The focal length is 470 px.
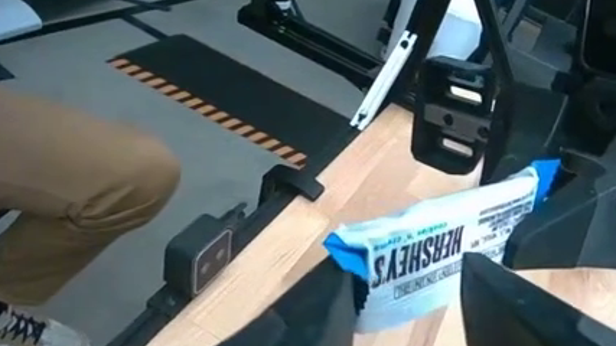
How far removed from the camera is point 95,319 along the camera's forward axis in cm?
120.0

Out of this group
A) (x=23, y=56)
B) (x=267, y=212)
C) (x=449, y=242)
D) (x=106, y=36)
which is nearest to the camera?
(x=449, y=242)

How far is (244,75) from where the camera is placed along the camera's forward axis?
2.272 m

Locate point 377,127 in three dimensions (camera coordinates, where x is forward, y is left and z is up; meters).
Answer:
(0.628, -0.095, 0.061)

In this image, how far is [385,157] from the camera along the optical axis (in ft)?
1.899

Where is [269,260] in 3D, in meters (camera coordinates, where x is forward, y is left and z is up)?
(0.415, 0.033, -0.077)

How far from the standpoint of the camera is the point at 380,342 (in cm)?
37.5

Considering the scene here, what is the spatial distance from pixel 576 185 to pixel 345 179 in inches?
15.29

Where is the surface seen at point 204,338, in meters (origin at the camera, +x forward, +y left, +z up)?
(0.348, 0.074, -0.120)

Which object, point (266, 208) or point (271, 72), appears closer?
point (266, 208)

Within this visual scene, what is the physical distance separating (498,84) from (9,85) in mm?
1999

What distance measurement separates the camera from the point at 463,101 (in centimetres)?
22.2

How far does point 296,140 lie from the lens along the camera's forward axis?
6.426 ft

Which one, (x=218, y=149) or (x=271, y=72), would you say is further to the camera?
(x=271, y=72)

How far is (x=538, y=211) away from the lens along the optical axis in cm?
13.7

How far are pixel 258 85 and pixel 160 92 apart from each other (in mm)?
438

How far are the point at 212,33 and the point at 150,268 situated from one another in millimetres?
1547

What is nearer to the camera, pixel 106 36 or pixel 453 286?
pixel 453 286

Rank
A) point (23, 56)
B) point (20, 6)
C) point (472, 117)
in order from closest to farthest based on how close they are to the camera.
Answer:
point (472, 117) → point (20, 6) → point (23, 56)

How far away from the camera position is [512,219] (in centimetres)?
13.1

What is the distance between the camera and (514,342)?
0.233 ft

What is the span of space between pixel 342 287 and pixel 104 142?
62.7 cm

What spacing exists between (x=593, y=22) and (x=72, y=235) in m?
0.705
